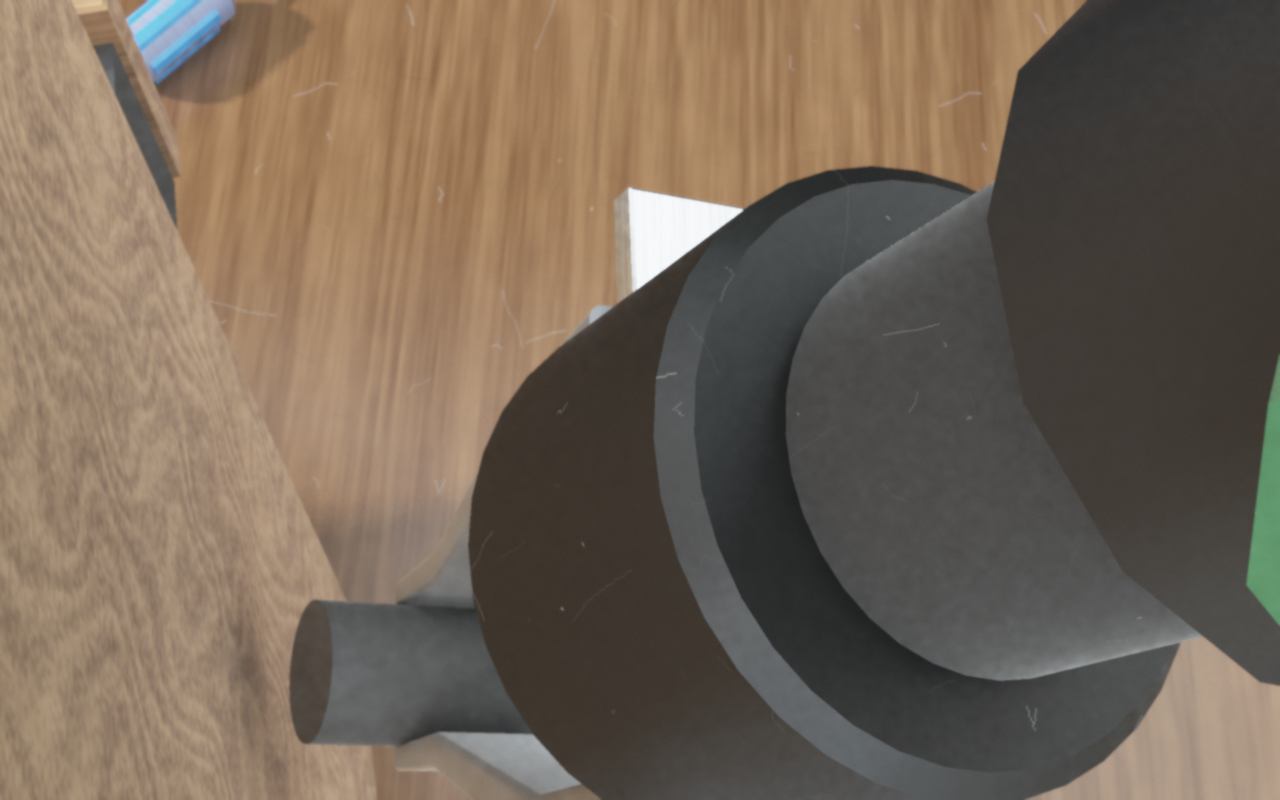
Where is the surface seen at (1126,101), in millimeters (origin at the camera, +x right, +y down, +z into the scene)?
(37, -23, 136)

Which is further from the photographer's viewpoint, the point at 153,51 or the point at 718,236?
the point at 153,51

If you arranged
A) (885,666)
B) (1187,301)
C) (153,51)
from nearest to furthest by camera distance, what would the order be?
1. (1187,301)
2. (885,666)
3. (153,51)

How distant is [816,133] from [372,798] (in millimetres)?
262

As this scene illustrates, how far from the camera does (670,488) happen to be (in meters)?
0.189

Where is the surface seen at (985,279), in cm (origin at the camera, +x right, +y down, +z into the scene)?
(3.2, -1.1, 16.4)

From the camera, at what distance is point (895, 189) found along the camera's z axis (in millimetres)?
213

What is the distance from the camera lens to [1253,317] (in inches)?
4.87

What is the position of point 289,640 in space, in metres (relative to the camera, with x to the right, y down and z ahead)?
(-0.076, 0.052, 0.385)

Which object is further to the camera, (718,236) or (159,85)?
(159,85)

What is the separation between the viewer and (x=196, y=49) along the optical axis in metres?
0.613

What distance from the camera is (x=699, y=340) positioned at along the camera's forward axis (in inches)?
7.64

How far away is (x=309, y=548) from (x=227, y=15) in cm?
25.1

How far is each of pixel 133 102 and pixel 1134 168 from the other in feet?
1.127

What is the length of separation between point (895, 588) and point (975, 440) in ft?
0.082

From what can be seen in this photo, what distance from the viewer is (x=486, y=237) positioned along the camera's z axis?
577 millimetres

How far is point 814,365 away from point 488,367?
370mm

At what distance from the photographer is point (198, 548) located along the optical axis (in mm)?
304

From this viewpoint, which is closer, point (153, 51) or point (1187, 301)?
point (1187, 301)

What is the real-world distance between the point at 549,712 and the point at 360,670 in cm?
10.0

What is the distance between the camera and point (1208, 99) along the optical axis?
127mm

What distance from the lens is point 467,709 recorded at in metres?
0.327

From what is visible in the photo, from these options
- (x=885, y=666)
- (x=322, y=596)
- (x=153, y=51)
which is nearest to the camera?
(x=885, y=666)
